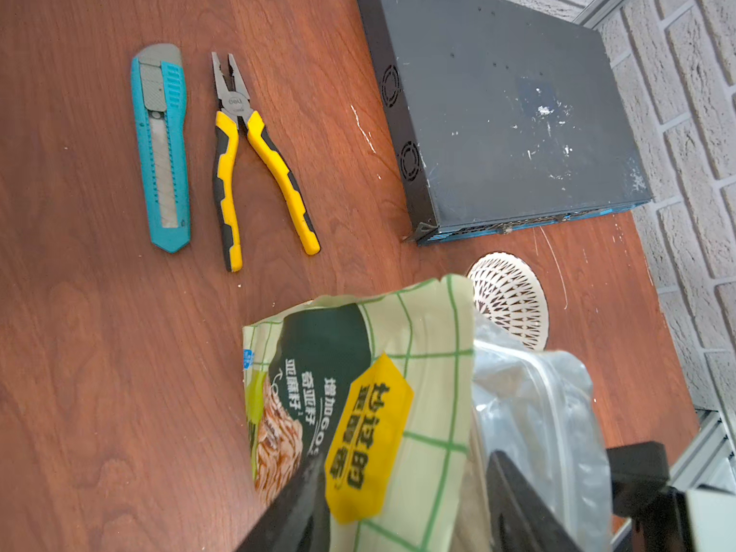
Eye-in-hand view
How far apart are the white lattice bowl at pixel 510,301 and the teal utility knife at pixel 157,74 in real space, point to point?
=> roughly 37.5 centimeters
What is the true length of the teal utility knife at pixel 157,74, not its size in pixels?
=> roughly 15.6 centimeters
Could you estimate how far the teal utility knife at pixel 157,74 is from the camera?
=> roughly 25.3 centimeters
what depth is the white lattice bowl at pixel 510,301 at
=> roughly 36.8 centimeters
